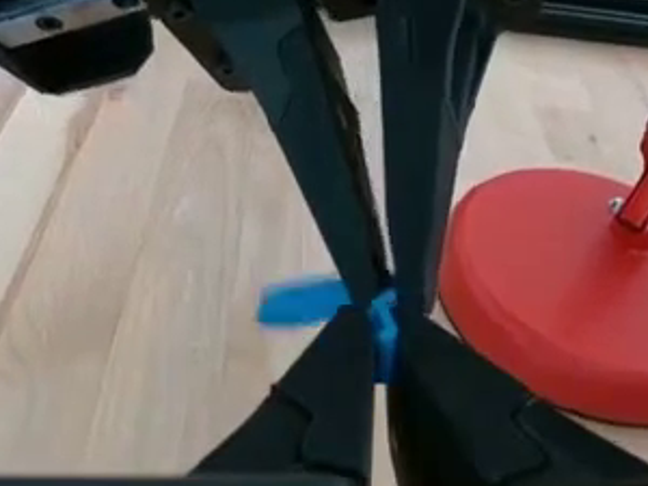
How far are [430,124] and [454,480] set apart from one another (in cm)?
6.3

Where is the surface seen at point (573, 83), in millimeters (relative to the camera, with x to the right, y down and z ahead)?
(180, -116, 506)

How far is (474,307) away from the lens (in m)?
0.308

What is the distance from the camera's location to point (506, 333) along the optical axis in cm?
29.7

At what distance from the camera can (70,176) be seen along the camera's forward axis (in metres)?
0.360

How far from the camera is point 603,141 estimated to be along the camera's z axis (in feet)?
1.483

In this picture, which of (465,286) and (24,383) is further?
(465,286)

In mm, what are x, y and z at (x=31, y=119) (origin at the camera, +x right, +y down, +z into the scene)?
(-167, -70, 391)

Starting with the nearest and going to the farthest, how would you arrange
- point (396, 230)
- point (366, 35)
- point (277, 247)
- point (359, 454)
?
point (359, 454) < point (396, 230) < point (277, 247) < point (366, 35)

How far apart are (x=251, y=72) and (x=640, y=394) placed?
23.1 centimetres

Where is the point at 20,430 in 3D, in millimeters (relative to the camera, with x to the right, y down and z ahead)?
(-112, 69, 256)

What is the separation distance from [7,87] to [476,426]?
0.415m

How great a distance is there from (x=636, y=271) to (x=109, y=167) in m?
0.267

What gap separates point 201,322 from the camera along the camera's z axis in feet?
0.993

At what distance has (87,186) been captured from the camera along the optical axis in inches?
14.04

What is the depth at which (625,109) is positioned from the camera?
488mm

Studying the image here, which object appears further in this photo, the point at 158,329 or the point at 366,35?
the point at 366,35

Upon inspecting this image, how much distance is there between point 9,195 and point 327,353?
0.305 m

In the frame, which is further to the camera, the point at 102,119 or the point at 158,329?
the point at 102,119

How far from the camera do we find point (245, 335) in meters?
0.301

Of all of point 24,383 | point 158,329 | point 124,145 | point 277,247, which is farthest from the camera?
point 124,145

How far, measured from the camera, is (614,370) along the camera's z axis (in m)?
0.283

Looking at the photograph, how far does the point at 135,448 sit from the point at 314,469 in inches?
8.52
